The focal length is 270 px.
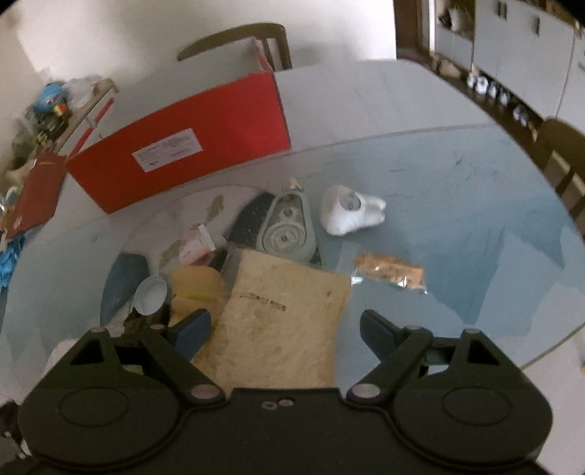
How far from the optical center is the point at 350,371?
0.573 feet

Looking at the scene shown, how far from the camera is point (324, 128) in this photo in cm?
32.9

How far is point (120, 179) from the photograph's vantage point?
0.291 metres

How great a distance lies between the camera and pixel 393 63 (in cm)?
42.0

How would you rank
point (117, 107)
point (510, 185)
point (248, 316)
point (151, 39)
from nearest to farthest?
point (248, 316)
point (510, 185)
point (117, 107)
point (151, 39)

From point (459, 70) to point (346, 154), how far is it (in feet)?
8.482

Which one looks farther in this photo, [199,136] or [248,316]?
[199,136]

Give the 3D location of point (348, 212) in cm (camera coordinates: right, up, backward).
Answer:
(5.1, 3.0, -21.8)

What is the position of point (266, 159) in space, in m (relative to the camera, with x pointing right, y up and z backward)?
(-0.023, 0.108, -0.314)

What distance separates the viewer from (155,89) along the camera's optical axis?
14.73 inches

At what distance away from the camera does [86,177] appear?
27.0cm

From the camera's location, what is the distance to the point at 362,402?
5.3 centimetres

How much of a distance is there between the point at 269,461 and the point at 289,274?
0.448ft

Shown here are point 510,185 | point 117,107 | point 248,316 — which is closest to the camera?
point 248,316

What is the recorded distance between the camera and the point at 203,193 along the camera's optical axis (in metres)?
0.306

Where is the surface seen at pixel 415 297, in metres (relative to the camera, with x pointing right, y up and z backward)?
(0.100, -0.038, -0.192)

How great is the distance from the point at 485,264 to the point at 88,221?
51.0cm

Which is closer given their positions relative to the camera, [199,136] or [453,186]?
[453,186]

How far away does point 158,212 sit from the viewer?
1.013 ft

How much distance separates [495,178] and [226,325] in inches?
12.16

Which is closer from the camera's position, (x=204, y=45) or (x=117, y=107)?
(x=117, y=107)

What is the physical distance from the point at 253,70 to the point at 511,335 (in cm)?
49.8

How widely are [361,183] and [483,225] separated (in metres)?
0.132
